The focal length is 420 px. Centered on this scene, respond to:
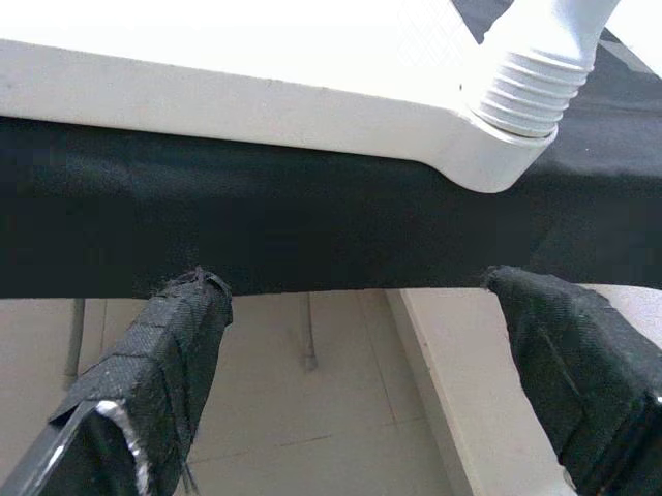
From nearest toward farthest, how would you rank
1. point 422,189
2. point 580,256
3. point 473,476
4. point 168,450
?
1. point 168,450
2. point 422,189
3. point 580,256
4. point 473,476

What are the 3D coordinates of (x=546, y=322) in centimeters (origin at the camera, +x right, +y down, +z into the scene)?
(4.1, 1.5, 8.2)

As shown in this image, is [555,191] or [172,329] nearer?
[172,329]

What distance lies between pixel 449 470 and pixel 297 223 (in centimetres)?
79.4

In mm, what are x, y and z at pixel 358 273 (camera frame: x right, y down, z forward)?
(14, 16, 257)

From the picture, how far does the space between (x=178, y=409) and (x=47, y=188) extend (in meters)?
0.15

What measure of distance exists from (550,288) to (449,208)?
155 millimetres

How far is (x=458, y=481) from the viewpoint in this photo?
0.81 m

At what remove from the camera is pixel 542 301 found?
8.4cm

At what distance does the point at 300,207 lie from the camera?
0.21 m

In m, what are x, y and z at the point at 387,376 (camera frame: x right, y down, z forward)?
(0.110, 0.273, 0.903)

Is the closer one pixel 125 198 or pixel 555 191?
pixel 125 198

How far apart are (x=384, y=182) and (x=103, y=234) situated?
0.448ft

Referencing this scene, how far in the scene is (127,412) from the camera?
0.06 meters

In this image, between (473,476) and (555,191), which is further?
(473,476)

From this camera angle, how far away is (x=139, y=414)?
2.47 inches

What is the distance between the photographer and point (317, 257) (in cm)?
24.0

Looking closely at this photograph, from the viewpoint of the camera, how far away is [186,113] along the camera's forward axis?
0.577ft

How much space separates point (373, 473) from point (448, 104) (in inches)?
30.65

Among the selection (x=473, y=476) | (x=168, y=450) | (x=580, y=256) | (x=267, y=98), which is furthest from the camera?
(x=473, y=476)

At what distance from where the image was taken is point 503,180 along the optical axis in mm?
218

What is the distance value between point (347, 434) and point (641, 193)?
27.81 inches

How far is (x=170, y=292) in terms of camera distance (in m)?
0.09
